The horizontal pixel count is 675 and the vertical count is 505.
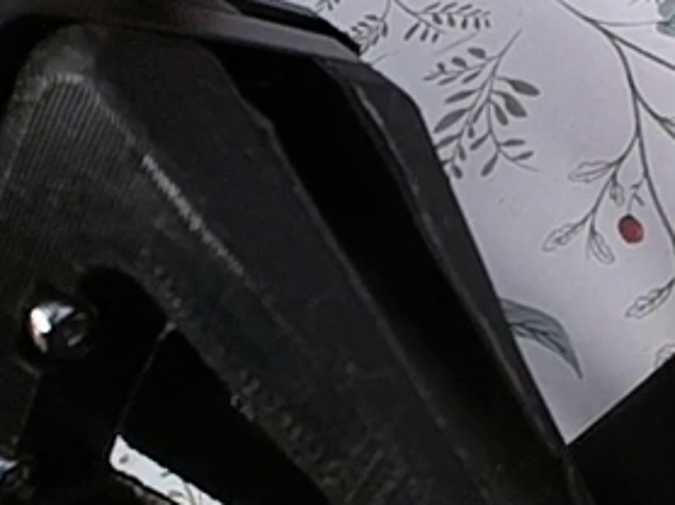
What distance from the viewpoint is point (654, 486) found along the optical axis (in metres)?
0.123

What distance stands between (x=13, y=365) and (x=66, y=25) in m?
0.032

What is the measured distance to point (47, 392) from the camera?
7.9 centimetres

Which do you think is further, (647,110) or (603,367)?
(647,110)

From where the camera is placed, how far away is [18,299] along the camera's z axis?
7.3 centimetres

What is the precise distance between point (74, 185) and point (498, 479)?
5.0 centimetres

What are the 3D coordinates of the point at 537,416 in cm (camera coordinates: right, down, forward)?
(2.3, 1.9, 9.2)

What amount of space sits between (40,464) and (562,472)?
0.059m

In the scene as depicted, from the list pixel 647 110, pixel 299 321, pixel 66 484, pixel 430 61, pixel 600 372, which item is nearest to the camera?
pixel 299 321

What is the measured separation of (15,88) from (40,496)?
4.6cm

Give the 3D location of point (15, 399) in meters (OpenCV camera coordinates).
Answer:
(-0.033, 0.014, 0.079)

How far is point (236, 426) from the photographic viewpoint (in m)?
0.112

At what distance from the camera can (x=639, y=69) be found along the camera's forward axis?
0.676ft

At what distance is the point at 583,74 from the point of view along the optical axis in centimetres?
21.5

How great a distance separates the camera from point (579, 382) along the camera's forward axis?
0.174 meters

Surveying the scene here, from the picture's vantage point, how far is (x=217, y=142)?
73 millimetres

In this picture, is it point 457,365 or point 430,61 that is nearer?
point 457,365

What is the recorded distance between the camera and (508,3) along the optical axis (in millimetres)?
243

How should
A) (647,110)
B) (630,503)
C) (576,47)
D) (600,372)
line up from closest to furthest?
(630,503) < (600,372) < (647,110) < (576,47)

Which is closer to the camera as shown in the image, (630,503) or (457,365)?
(457,365)

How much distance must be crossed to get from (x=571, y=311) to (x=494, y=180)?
0.046 m

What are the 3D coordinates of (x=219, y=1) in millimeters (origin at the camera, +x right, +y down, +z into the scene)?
(-16, -32, 103)
